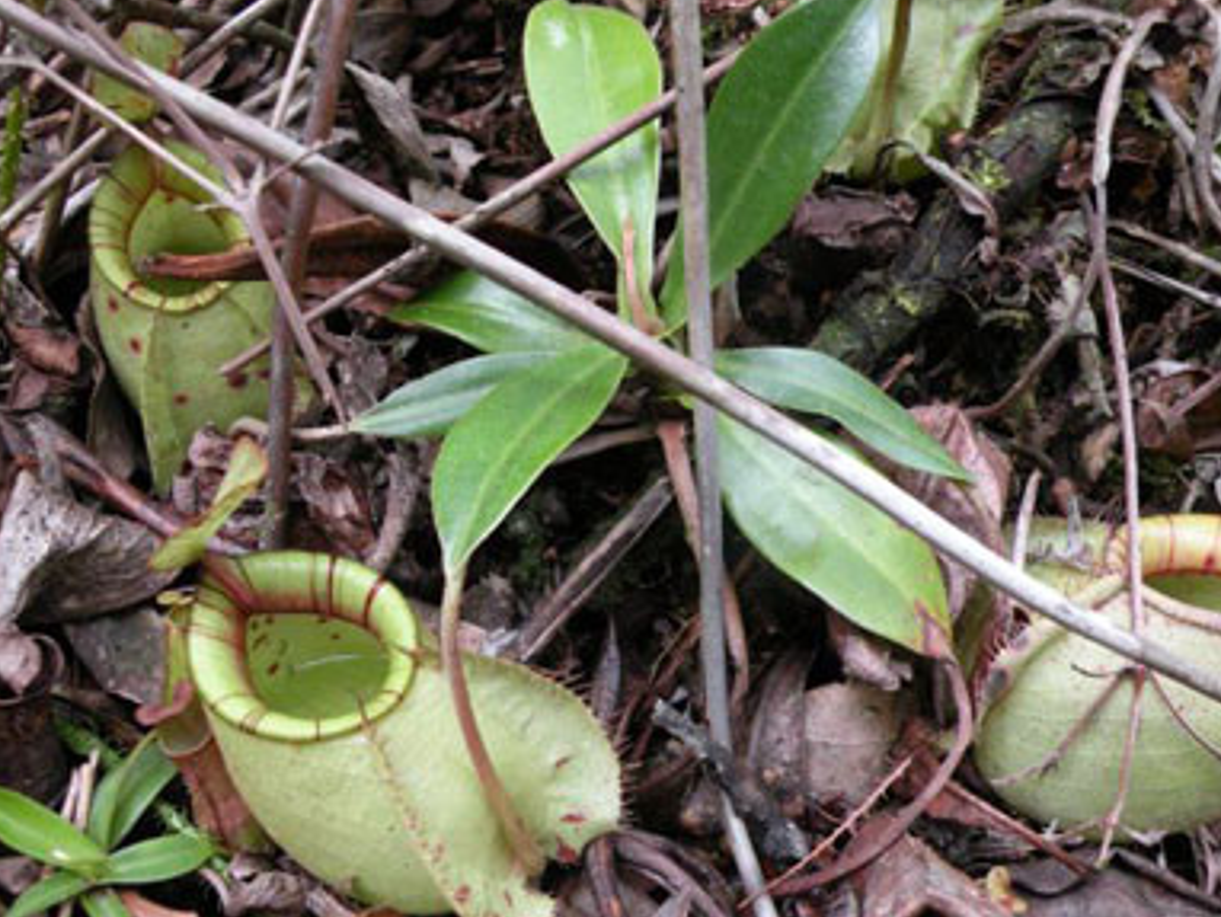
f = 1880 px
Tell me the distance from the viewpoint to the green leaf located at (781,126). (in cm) About 30.3cm from the camera.
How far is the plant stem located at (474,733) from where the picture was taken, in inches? 11.0in, roughly.
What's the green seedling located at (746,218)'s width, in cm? It measures about 9.1cm.
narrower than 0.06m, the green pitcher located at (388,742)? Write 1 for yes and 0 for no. 1
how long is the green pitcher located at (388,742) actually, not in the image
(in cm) That's around 7.0cm.
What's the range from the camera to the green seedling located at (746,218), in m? 0.306m or so.
